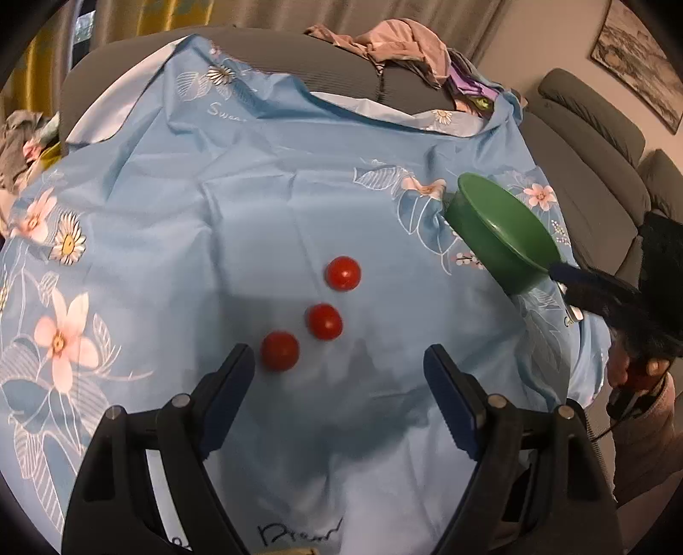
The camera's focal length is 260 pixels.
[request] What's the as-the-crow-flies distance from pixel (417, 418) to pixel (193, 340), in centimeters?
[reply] Roughly 16.7 cm.
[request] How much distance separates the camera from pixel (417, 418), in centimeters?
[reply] Roughly 15.4 cm.
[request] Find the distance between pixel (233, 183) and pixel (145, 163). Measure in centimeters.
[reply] Roughly 16.6 cm.
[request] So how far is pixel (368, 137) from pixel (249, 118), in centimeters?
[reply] Roughly 25.5 cm.
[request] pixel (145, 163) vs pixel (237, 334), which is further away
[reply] Pixel (145, 163).
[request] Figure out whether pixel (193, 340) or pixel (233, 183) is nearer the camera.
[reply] Pixel (193, 340).
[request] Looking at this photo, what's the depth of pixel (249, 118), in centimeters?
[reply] Roughly 43.4 cm.
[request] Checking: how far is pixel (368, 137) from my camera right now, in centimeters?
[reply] Roughly 50.5 cm.
